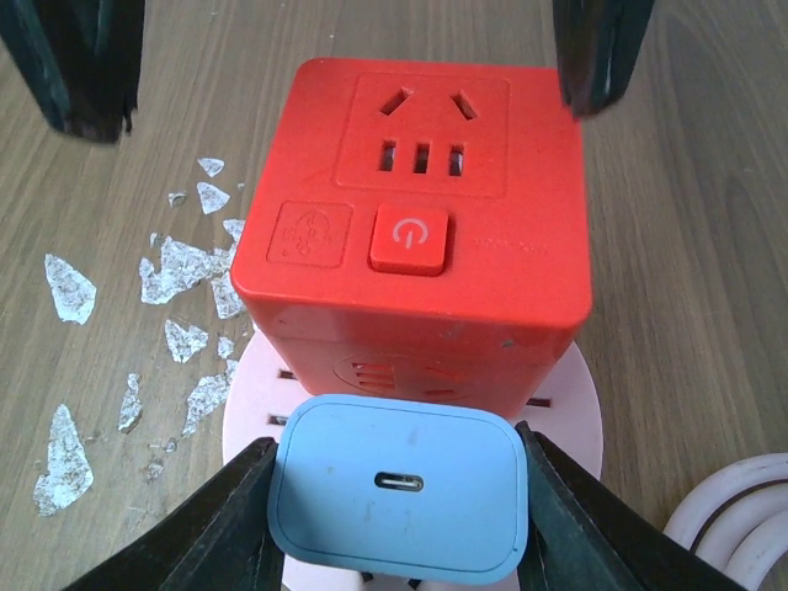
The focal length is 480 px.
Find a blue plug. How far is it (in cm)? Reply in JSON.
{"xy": [397, 493], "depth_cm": 7.8}
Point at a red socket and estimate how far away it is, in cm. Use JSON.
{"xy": [411, 209], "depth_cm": 8.0}
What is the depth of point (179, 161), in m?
0.206
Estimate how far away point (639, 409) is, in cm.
15.3
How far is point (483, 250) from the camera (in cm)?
7.8
